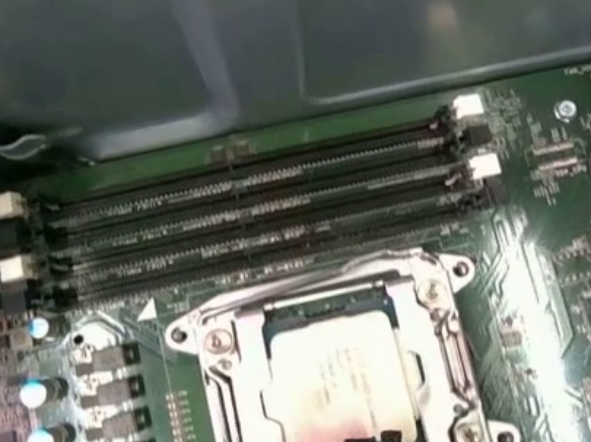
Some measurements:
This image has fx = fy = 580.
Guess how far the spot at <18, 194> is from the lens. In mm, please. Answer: 184 millimetres
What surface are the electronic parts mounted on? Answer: They are mounted on a green circuit board.
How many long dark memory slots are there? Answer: There are four long dark memory slots.
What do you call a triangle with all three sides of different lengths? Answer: A scalene triangle
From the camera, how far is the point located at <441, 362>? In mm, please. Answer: 178 millimetres
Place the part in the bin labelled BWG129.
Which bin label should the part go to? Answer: The part should go in the bin labelled BWG129.
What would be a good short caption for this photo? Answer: A close view of a computer's processor socket beside a row of empty memory slots.
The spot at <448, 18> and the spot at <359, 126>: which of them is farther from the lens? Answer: The spot at <359, 126>
